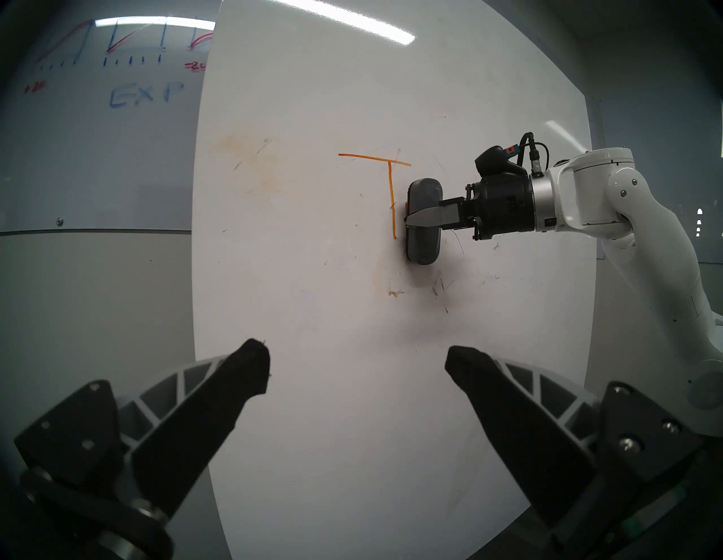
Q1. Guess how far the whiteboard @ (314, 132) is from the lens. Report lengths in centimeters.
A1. I'd estimate 33.8 cm.

